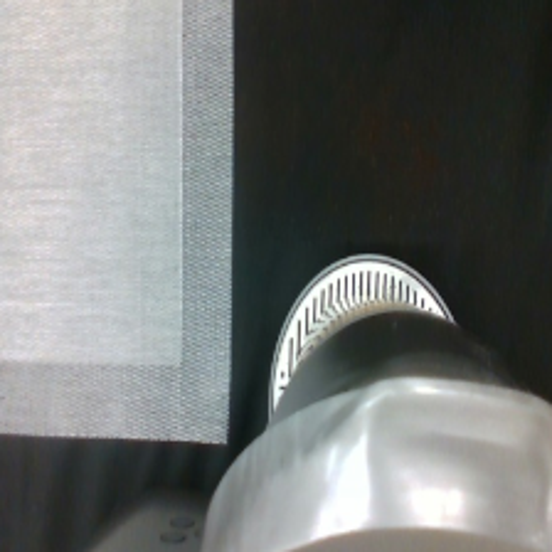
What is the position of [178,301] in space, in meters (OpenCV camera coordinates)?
(-0.087, 0.014, 0.493)

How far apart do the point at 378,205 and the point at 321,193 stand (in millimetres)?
45

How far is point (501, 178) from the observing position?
1.524 feet

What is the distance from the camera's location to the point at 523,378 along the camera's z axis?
46.3 centimetres

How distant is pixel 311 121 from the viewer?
0.479 meters

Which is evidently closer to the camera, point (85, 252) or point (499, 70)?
point (499, 70)

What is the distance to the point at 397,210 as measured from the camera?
472 millimetres

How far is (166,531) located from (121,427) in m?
0.118

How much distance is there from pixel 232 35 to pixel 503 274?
0.804 ft

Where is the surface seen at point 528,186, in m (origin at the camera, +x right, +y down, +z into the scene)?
(0.184, -0.046, 0.462)

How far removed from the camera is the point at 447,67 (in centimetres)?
46.8

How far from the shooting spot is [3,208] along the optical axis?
50.7cm

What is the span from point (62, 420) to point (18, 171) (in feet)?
0.466

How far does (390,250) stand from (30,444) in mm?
313

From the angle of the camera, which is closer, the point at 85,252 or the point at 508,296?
the point at 508,296

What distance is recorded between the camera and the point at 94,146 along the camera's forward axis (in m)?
0.498

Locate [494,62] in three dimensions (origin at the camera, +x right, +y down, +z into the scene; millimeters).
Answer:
(159, -108, 465)

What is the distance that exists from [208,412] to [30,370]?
0.151 meters

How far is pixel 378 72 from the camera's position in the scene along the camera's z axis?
474mm

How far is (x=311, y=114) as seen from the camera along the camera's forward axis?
0.479 meters

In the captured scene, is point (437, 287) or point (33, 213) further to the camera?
point (33, 213)
